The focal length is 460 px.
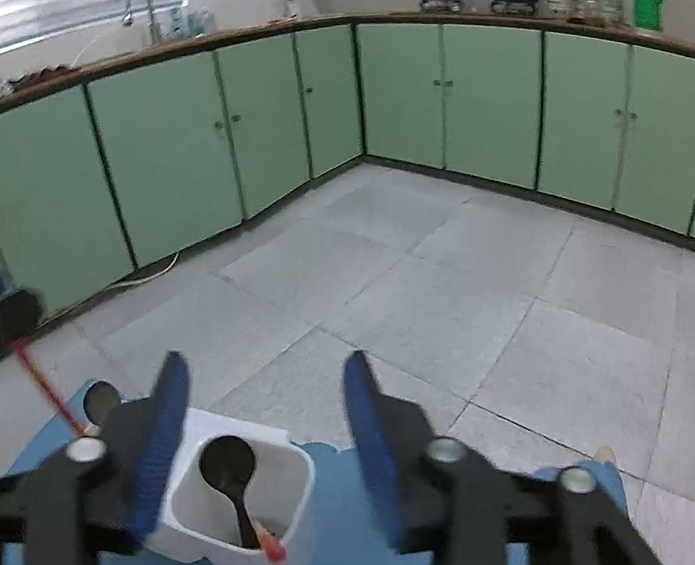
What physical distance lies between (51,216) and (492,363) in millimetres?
1347

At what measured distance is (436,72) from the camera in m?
1.871

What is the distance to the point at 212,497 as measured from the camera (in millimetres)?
256

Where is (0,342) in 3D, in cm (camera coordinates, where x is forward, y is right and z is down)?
(12.7, -12.1, 2.4)

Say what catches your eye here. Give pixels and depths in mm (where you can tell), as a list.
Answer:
- black spoon (229, 474): 251 mm
- red chopstick (45, 384)
- tiled floor (489, 332): 1250 mm

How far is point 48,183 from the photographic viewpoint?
112.8 cm

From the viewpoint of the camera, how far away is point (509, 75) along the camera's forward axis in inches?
65.80

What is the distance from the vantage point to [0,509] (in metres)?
0.056

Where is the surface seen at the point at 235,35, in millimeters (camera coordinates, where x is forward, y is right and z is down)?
(1470, -384, -911)

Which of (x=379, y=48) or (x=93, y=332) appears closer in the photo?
(x=93, y=332)

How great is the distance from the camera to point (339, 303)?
1398 mm

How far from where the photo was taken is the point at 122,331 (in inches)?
51.65

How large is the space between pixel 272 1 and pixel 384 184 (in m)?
1.214

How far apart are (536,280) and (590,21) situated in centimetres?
105.1

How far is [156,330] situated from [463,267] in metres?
1.021

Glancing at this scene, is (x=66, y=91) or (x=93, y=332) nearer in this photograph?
(x=66, y=91)

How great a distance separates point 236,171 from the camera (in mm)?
1683

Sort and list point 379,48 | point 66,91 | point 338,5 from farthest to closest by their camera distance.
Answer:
point 338,5
point 379,48
point 66,91
